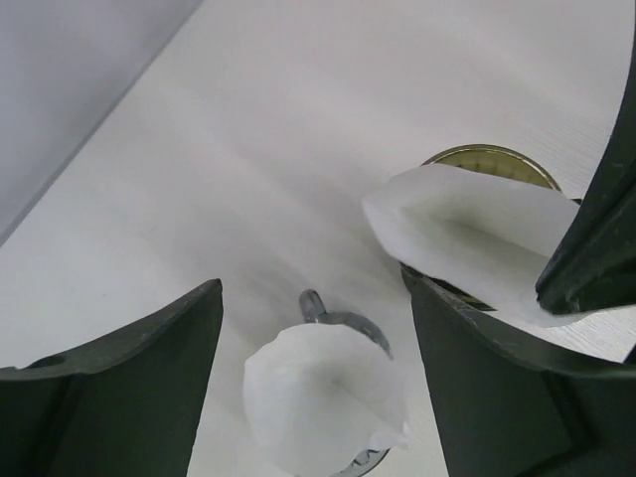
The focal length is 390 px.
In this picture, the filter @ (467,234) is left of the gripper or right? Answer: Right.
How far in front of the tool tip does the filter @ (467,234) sit along the tool axis, ignoring sideways offset? Answer in cm. Answer: Around 7.4cm.
